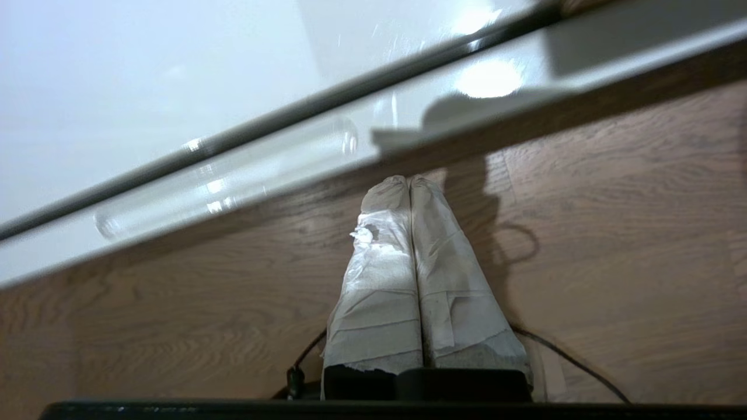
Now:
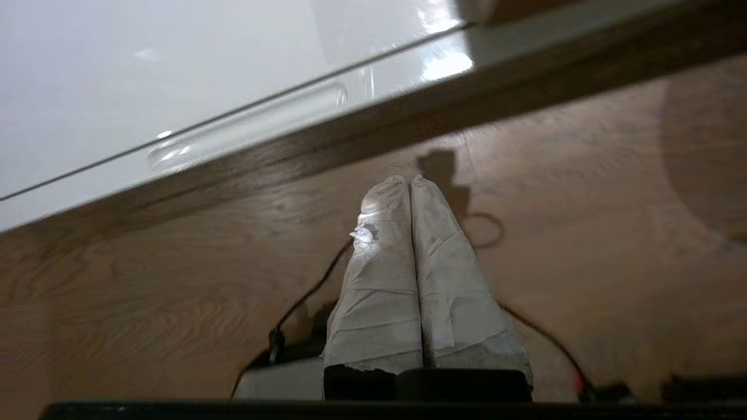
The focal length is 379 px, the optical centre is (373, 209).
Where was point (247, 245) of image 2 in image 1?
[268, 270]
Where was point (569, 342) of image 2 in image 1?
[627, 387]
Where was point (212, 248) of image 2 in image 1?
[232, 273]
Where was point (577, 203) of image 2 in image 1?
[635, 227]
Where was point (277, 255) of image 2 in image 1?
[299, 281]
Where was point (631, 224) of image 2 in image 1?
[702, 253]
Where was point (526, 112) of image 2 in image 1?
[574, 126]
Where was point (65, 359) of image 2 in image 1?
[89, 381]
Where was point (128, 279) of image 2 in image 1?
[149, 303]
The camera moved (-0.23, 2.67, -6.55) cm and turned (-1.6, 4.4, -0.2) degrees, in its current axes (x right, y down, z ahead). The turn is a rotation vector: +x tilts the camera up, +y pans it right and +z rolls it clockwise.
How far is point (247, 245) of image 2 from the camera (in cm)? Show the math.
Same point in image 1: (268, 270)
Lens distortion: small
Without the rotation = (268, 270) rotated by (1.6, -4.4, 0.2) degrees = (236, 260)
Shift in y = 260 − 245 = 15 px
Pixels from centre = 260 − 209 = 51 px
Depth = (focal length × move down − pixels from centre × move ahead) ÷ shift = (379 × 2.67 − 51 × (-6.55)) ÷ 15 = (1011.93 − (-334.05)) ÷ 15 = 1345.98 ÷ 15 = 89.7 cm
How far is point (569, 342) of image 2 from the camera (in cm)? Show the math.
Same point in image 1: (627, 387)
Lens distortion: small
Without the rotation = (627, 387) rotated by (1.6, -4.4, 0.2) degrees = (584, 367)
Shift in y = 367 − 342 = 25 px
Pixels from centre = 367 − 209 = 158 px
Depth = (focal length × move down − pixels from centre × move ahead) ÷ shift = (379 × 2.67 − 158 × (-6.55)) ÷ 25 = (1011.93 − (-1034.9)) ÷ 25 = 2046.83 ÷ 25 = 81.9 cm
